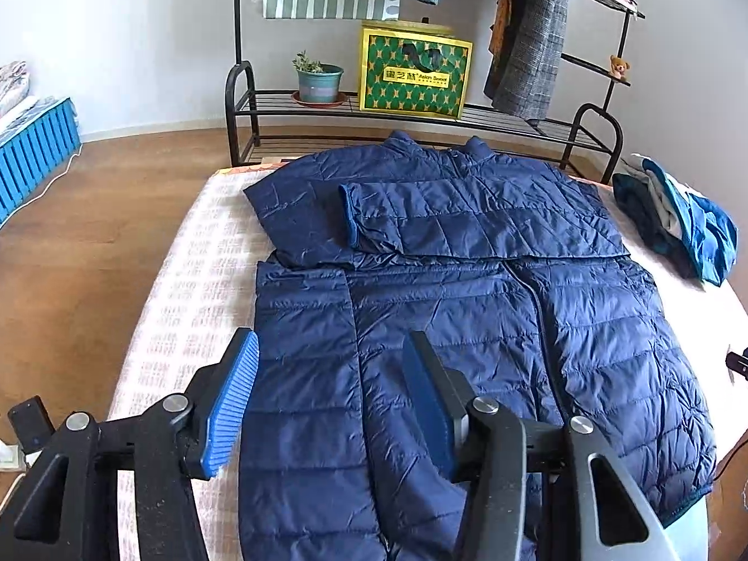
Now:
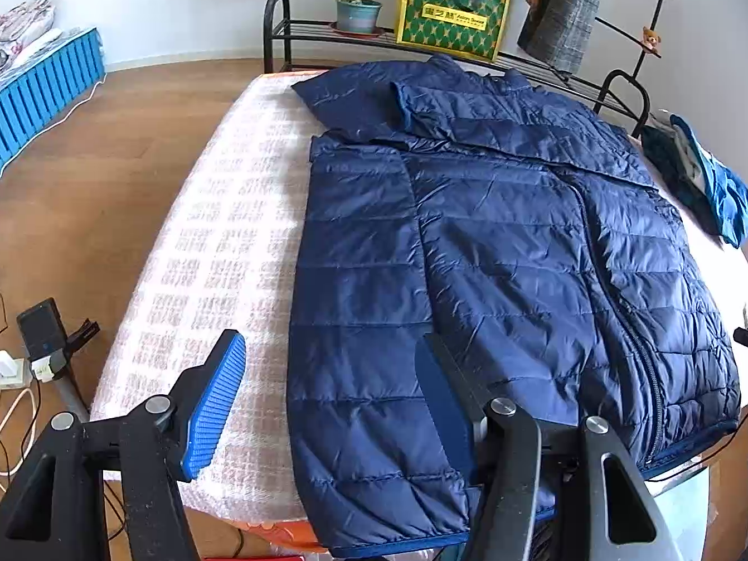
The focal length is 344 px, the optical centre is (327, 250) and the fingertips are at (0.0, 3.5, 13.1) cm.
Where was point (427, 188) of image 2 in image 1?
[369, 318]
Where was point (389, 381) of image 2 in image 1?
[325, 520]
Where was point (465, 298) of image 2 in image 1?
[399, 439]
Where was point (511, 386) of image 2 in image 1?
[439, 522]
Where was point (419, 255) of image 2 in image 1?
[358, 396]
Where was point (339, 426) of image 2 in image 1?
[281, 556]
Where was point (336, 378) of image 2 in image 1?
[279, 517]
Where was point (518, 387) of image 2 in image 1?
[445, 522]
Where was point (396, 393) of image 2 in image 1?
[331, 529]
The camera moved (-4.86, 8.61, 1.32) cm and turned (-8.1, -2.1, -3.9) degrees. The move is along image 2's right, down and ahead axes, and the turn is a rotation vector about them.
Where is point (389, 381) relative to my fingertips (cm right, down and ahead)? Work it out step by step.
Match in image 1: (325, 520)
Lens distortion: too large to triangulate
Depth: about 21.8 cm
Right of the camera: about 4.2 cm
Down from the camera: about 8.8 cm
Offset = (right, down, depth) - fingertips = (4.2, 8.8, 21.8) - (0.0, 3.5, 13.1) = (4.2, 5.3, 8.7) cm
Between the fingers? no
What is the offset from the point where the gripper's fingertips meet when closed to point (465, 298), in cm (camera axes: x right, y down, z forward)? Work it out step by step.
Match in image 1: (399, 439)
Lens distortion: too large to triangulate
Depth: about 25.1 cm
Right of the camera: about 10.7 cm
Down from the camera: about 3.7 cm
Offset = (right, down, depth) - fingertips = (10.7, 3.7, 25.1) - (0.0, 3.5, 13.1) = (10.7, 0.2, 12.0) cm
Between the fingers? no
